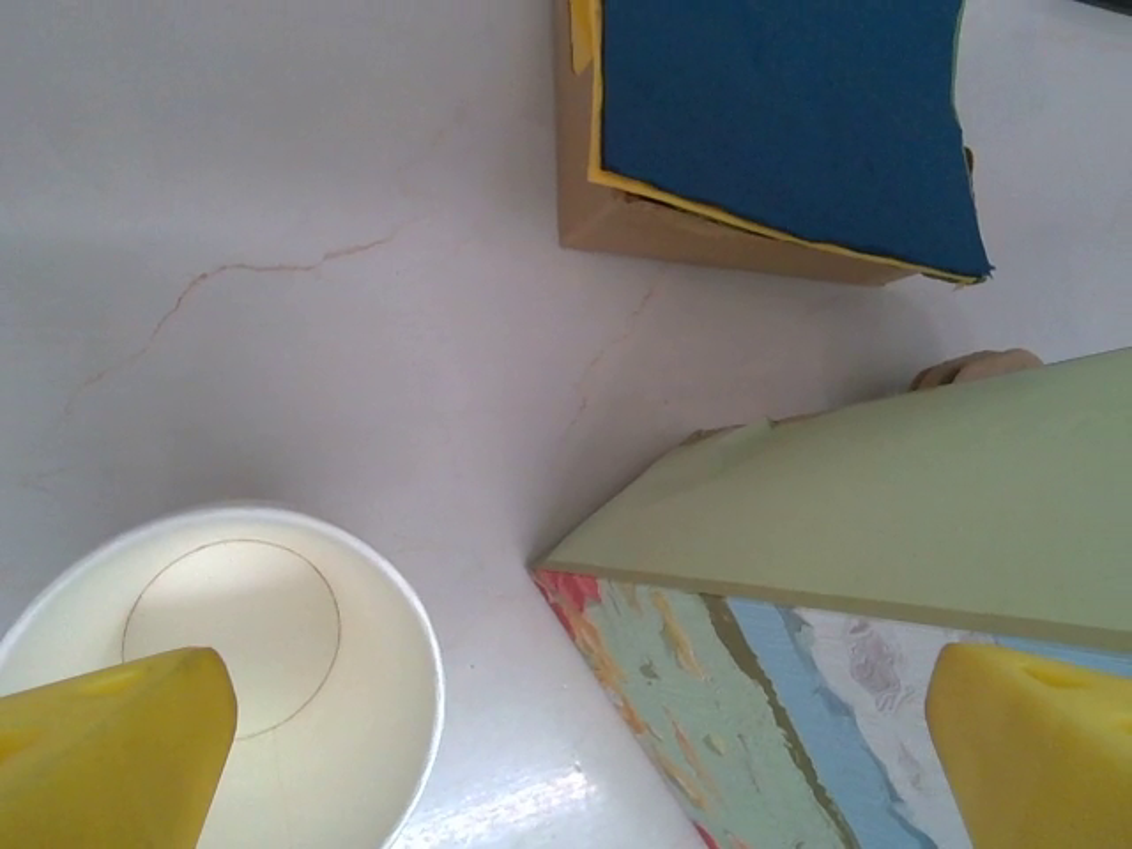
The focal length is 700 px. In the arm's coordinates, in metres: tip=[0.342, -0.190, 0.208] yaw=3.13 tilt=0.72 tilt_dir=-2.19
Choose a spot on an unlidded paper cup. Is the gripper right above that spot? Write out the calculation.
Unlidded paper cup: pixel (324, 637)
Where the gripper would land: (436, 614)
Offset right in the image ≈ -0.014 m
Offset up in the image ≈ -0.018 m
Image right, in the arm's axes = (cos(yaw), sin(yaw)) = (cos(3.13), sin(3.13)) = (-1.000, 0.012)
Image up, in the arm's axes = (-sin(yaw), cos(yaw)) = (-0.012, -1.000)
Move = offset right · image right + offset up · image up = -0.014 · (-1.000, 0.012) + (-0.018) · (-0.012, -1.000) = (0.014, 0.018) m
Target = tip + move = (0.342, -0.190) + (0.014, 0.018) = (0.356, -0.172) m
Distance to move = √(0.014² + 0.018²) = 0.023 m
Lined up (within 0.02 m)? 0.023 ≥ 0.02, so no
